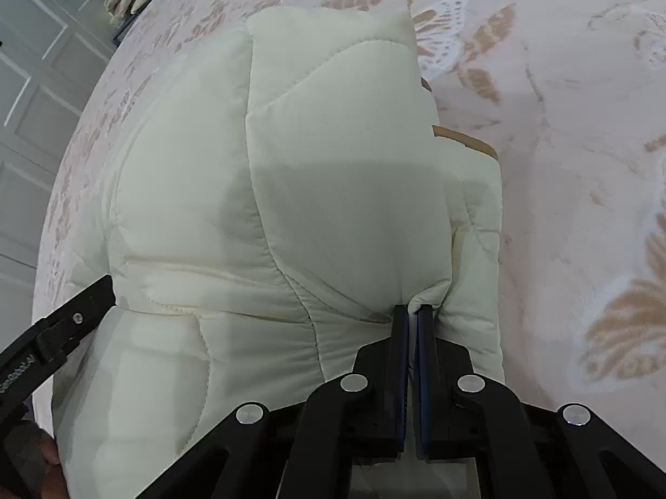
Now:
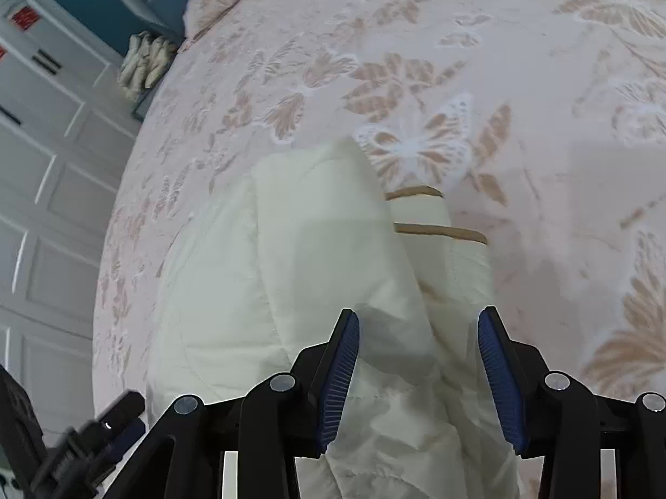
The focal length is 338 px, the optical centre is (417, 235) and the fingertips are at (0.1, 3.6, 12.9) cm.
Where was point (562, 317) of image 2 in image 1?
[565, 251]
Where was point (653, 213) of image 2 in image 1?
out of view
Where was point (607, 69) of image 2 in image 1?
out of view
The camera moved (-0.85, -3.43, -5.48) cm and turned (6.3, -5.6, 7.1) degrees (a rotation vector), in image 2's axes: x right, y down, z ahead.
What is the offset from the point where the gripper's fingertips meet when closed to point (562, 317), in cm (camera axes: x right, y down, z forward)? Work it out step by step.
Match in image 1: (565, 251)
Lens distortion: too large to triangulate
Depth by eye: about 17.2 cm
Right of the camera: about 8.1 cm
Down from the camera: about 4.6 cm
Offset = (right, down, depth) - fingertips = (8.1, 4.6, 17.2) - (0.1, 3.6, 12.9) = (8.0, 1.0, 4.3) cm
Between the fingers? no
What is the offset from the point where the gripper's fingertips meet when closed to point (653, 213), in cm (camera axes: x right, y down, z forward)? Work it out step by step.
Match in image 1: out of view, so can't triangulate
Depth by eye: about 16.8 cm
Right of the camera: about 14.2 cm
Down from the camera: about -1.3 cm
Offset = (right, down, depth) - fingertips = (14.2, -1.3, 16.8) - (0.1, 3.6, 12.9) = (14.1, -4.9, 3.9) cm
Between the fingers? no
